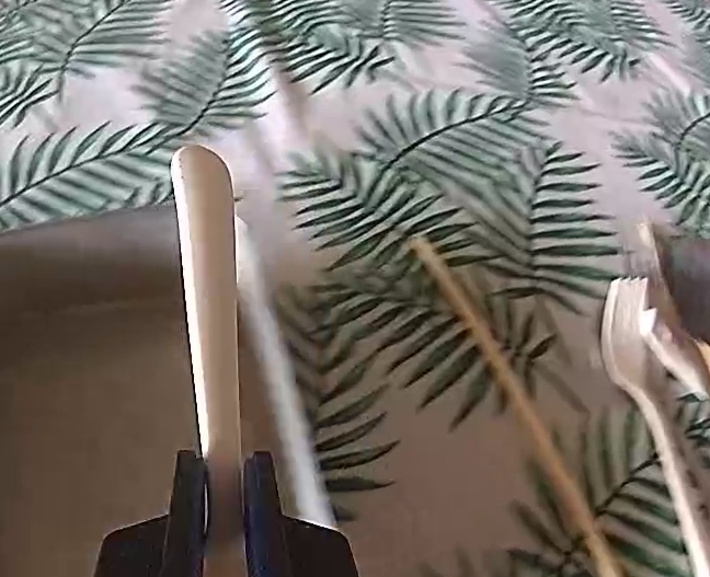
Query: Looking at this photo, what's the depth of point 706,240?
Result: 34.6 centimetres
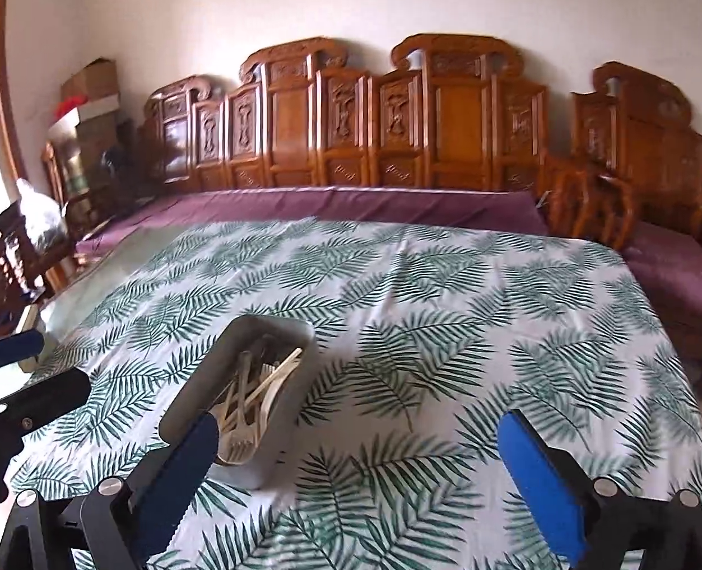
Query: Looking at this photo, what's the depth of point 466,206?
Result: 110.1 centimetres
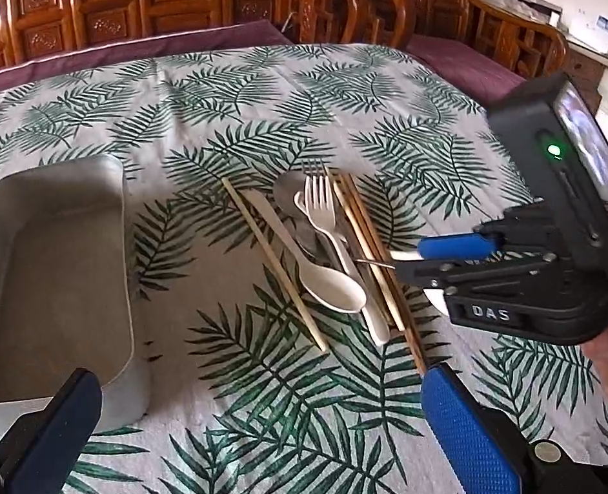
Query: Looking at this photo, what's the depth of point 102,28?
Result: 100.2 centimetres
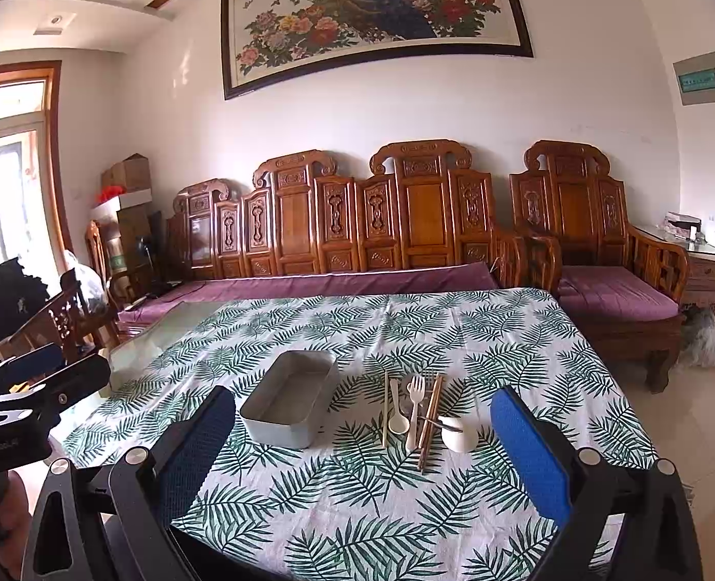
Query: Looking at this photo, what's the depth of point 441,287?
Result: 126.2 centimetres
